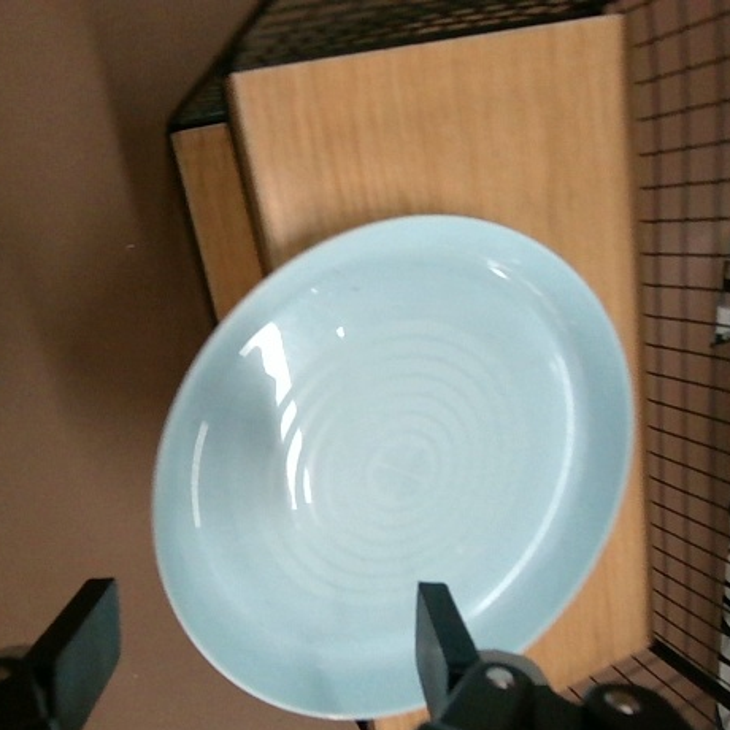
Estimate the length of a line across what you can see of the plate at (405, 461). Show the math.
Real span ≈ 17.5 cm
Edge pixels: (166, 591), (616, 336)
Apparent span = √((616 - 166)² + (591 - 336)²) = 517 px
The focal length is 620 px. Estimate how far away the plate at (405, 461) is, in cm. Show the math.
Distance = focal length · real span / apparent span = 620 · 17.5 / 517 = 21.0 cm
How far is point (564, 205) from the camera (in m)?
0.21
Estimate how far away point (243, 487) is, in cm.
20.5
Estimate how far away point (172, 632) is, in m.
0.40
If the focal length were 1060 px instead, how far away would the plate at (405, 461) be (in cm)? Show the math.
Distance = focal length · real span / apparent span = 1060 · 17.5 / 517 = 35.9 cm
